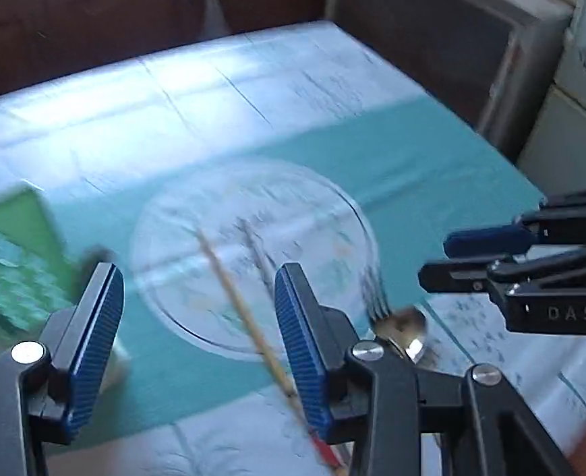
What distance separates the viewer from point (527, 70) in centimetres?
68.7

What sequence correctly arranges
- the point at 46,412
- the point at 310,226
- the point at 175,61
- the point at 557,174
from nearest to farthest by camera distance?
the point at 46,412
the point at 310,226
the point at 175,61
the point at 557,174

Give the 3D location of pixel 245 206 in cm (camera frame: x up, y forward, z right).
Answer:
(3.1, 40.9, -4.7)

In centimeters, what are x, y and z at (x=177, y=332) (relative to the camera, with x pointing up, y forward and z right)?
(-7.9, 32.2, -9.1)

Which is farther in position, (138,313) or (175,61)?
(175,61)

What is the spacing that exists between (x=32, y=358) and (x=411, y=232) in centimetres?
38.1

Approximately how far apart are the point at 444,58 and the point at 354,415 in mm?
922

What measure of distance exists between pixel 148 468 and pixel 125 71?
526 millimetres

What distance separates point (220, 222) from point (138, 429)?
207 mm

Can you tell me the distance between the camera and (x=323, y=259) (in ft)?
1.248

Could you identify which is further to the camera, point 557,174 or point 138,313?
point 557,174

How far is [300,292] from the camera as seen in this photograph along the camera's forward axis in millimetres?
107

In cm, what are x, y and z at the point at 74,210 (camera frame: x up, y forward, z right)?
(2.4, 38.0, -22.1)

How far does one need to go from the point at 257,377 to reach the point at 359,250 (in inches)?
6.04

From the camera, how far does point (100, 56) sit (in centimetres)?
85.8

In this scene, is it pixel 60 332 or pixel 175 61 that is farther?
pixel 175 61

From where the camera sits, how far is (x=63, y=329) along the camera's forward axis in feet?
0.274

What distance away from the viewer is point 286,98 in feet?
1.737

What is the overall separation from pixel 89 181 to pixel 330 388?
0.405 m

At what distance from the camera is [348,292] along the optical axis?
0.363 meters

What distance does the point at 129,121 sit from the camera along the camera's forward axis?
1.545 ft

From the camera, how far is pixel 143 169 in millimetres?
424

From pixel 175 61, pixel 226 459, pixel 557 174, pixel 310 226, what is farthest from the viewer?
pixel 557 174
